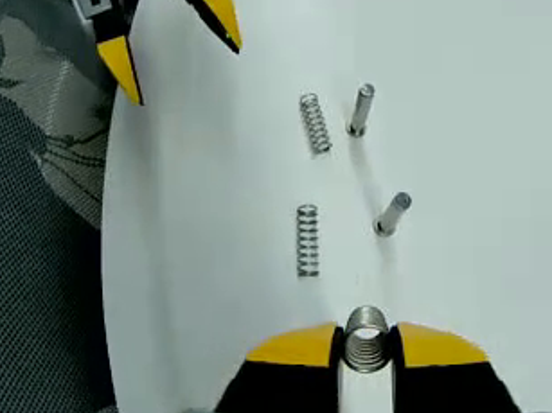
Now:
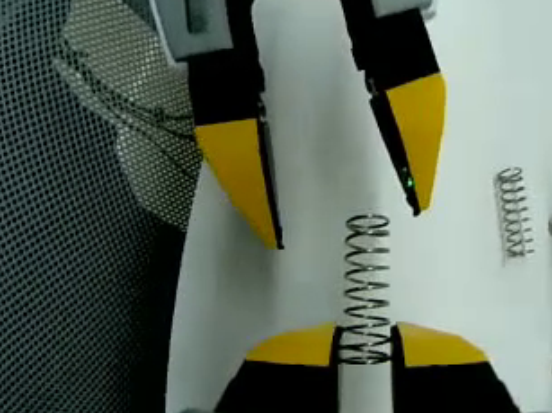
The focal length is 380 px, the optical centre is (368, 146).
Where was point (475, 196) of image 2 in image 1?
[286, 121]
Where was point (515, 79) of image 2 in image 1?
[310, 42]
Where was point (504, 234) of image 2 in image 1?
[310, 141]
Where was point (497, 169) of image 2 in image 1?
[300, 102]
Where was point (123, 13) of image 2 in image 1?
[41, 50]
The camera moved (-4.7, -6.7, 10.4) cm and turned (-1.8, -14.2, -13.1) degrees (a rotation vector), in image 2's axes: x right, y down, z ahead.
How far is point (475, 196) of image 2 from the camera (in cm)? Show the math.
In image 1: (286, 121)
Lens distortion: small
Without the rotation = (286, 121) rotated by (1.8, 14.2, 13.1) degrees = (390, 103)
Parallax in y = 103 − 196 = -93 px
Pixels from centre = 103 − 146 = -43 px
Depth = (focal length × move down − pixels from centre × move ahead) / parallax = (380 × (-6.7) − (-43) × 10.4) / (-93) = (-2546 − (-447.2)) / (-93) = -2098.8 / (-93) = 22.6 cm
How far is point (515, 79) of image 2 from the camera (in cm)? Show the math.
In image 1: (310, 42)
Lens distortion: too large to triangulate
Depth by eye ≈ 25.5 cm
